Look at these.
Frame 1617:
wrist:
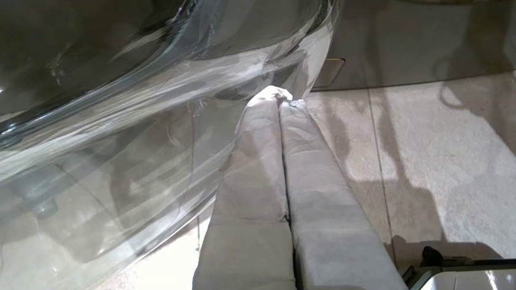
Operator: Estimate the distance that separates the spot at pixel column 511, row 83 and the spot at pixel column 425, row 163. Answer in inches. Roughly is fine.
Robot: 10
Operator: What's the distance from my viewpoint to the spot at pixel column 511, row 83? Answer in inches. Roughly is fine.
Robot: 31
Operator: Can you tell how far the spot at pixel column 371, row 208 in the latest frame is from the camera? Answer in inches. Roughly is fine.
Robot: 28
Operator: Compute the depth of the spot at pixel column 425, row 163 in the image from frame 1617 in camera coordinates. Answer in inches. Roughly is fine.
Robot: 29
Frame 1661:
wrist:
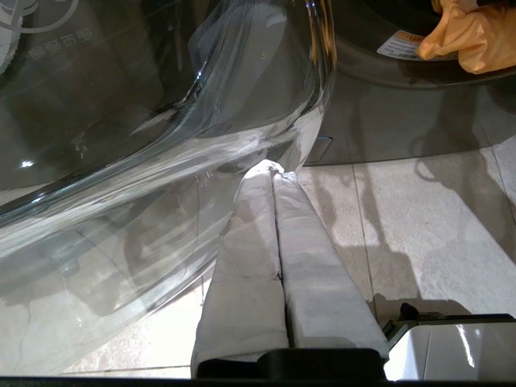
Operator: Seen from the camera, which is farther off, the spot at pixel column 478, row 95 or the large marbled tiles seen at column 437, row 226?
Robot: large marbled tiles seen at column 437, row 226
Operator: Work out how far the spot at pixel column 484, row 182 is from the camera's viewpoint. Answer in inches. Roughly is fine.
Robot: 31
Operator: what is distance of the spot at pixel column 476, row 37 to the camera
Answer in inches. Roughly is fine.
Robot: 17
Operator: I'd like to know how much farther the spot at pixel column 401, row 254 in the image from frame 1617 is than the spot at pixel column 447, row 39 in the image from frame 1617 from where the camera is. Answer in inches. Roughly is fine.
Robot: 4
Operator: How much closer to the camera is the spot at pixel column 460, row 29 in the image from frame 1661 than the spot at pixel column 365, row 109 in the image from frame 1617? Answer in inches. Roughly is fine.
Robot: 13
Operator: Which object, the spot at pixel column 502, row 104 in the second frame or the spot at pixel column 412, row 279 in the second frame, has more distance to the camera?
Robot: spot at pixel column 412, row 279 in the second frame
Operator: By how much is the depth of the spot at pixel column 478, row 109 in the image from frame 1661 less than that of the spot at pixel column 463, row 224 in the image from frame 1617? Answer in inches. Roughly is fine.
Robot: 4
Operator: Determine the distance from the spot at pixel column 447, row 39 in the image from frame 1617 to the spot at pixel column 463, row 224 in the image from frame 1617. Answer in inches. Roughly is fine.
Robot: 13
